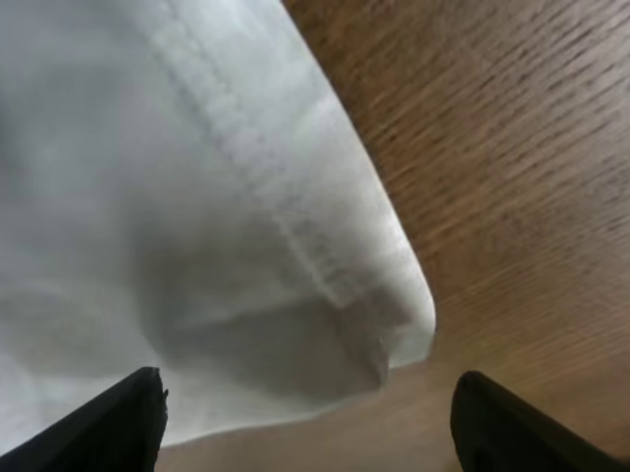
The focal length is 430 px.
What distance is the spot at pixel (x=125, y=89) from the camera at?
6.7 centimeters, roughly.
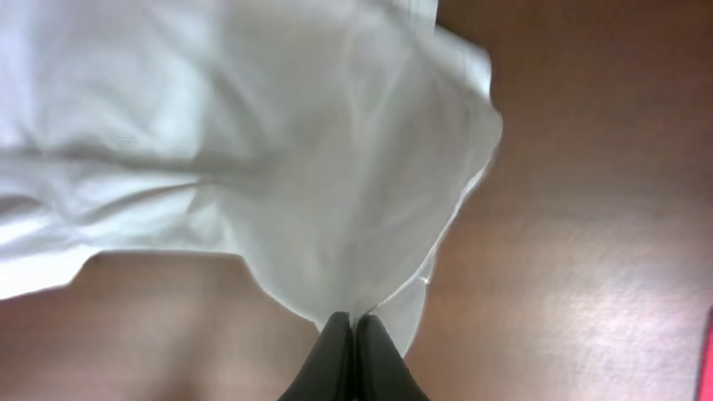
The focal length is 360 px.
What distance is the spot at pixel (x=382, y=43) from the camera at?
27.7 centimeters, roughly.
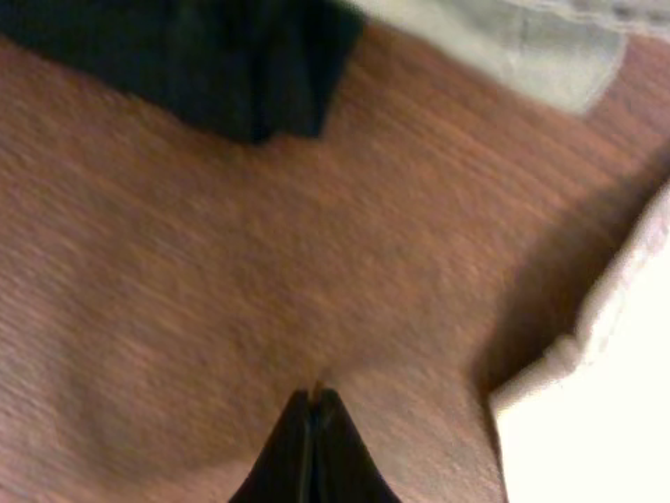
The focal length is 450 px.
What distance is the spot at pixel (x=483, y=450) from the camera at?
10.8 centimeters, roughly.
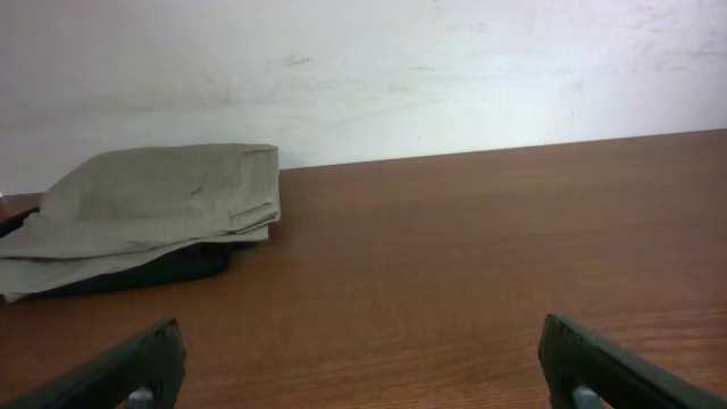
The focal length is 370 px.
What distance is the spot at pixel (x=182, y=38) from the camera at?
51.6 centimeters, roughly.
